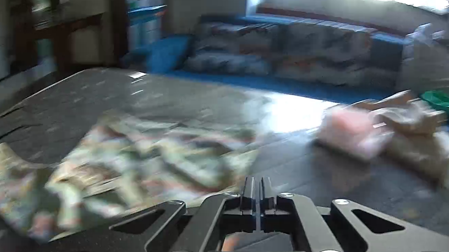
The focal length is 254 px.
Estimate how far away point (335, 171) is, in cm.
38.0
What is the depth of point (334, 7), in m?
2.277
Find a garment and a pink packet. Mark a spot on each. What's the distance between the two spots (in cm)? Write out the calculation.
Garment: at (126, 159), depth ~ 37.1 cm
Pink packet: at (351, 137), depth ~ 40.4 cm
Difference in the image plane ~ 37.1 cm
Depth difference = 40.4 - 37.1 = 3.3 cm
Straight-line distance = sqrt(difference in the image plane**2 + depth difference**2) = sqrt(37.1**2 + 3.3**2) = 37.2 cm
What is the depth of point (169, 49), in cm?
167.3
